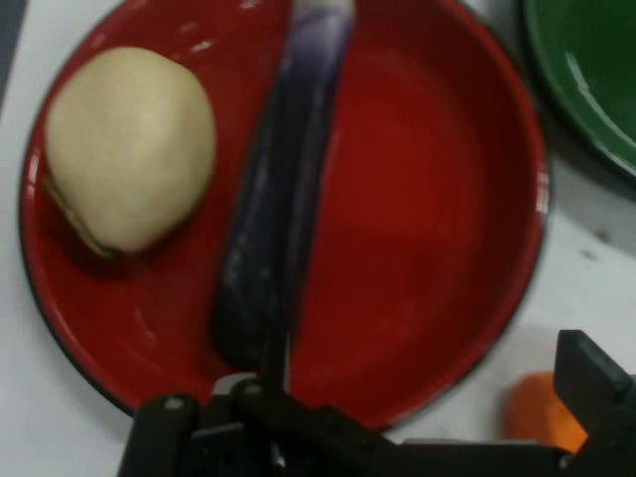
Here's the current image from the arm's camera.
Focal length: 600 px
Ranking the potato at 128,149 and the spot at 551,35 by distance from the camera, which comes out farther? spot at 551,35
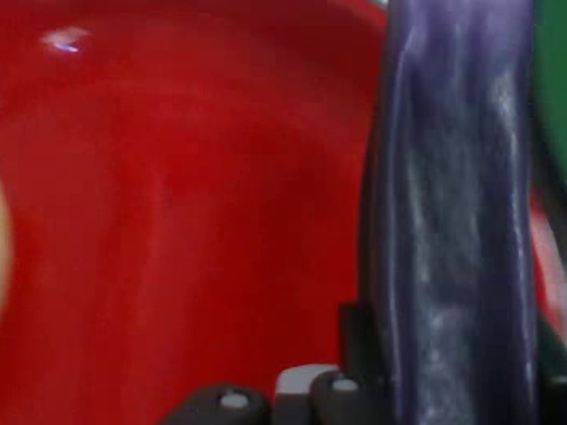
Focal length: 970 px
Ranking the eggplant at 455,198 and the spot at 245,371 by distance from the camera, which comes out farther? spot at 245,371
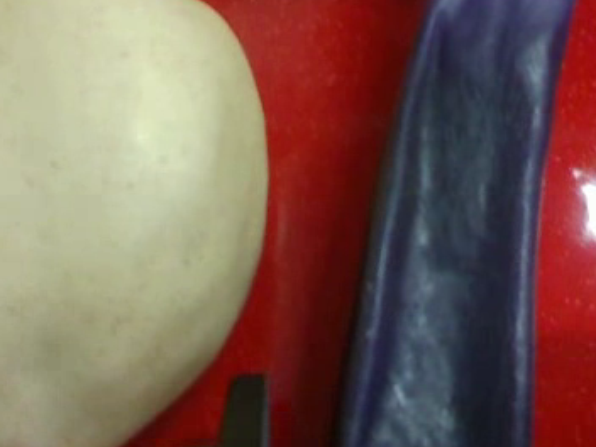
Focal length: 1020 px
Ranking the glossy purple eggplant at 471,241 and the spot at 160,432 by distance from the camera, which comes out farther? spot at 160,432
